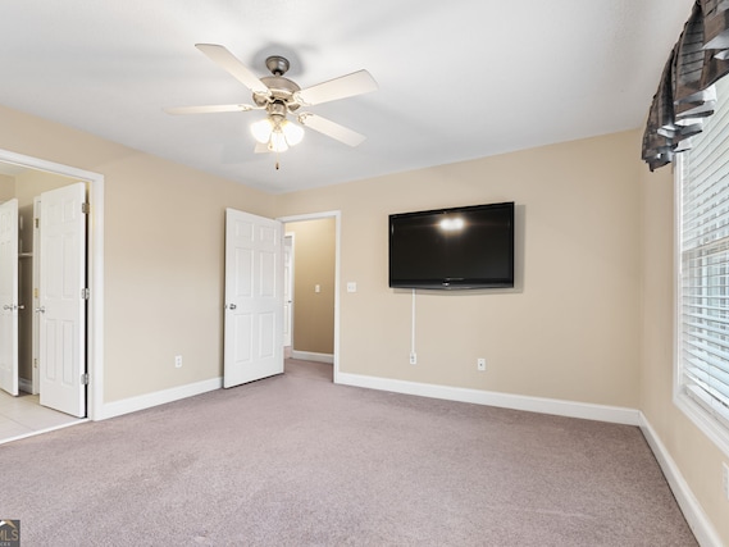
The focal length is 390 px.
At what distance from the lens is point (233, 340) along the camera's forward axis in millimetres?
4274

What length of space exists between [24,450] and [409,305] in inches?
132

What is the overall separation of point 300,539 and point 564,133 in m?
3.44

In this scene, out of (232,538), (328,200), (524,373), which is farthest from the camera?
(328,200)

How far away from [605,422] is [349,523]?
98.5 inches

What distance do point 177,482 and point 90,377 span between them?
165 centimetres

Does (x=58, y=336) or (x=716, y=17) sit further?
(x=58, y=336)

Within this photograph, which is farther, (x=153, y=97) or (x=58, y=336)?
(x=58, y=336)

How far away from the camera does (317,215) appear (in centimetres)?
478

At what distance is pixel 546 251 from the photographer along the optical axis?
3557 mm

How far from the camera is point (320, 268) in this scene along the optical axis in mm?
6144

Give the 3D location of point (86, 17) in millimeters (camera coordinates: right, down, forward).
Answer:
(-1319, -1215, 1784)

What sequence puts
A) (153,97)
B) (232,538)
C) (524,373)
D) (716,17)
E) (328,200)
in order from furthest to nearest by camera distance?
1. (328,200)
2. (524,373)
3. (153,97)
4. (232,538)
5. (716,17)

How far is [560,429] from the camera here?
311 centimetres

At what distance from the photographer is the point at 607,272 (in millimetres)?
3326

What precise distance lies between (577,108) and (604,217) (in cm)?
101

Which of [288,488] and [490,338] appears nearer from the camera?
[288,488]

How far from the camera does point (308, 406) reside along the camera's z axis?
362 centimetres

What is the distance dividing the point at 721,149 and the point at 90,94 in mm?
3526

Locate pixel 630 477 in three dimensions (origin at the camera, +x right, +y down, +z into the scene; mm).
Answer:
(1573, 1205, 2366)

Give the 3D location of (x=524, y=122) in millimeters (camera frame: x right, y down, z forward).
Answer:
(1228, -1164, 3041)

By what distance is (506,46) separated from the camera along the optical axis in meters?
2.08

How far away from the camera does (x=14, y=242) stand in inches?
149
